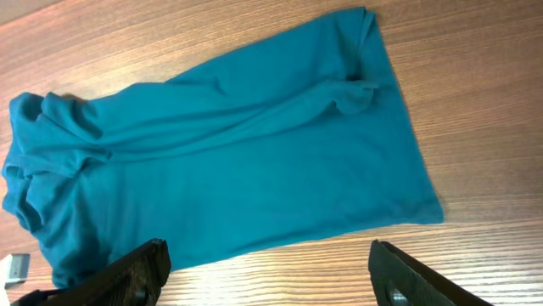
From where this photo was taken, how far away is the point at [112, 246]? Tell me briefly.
The point at [112, 246] sits about 480 mm away.
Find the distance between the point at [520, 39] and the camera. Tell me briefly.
The camera is 346 mm from the point at [520, 39].
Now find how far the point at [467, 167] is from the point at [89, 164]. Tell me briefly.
My estimate is 592 mm.
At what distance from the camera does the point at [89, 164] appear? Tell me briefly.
I'd say 486 mm.
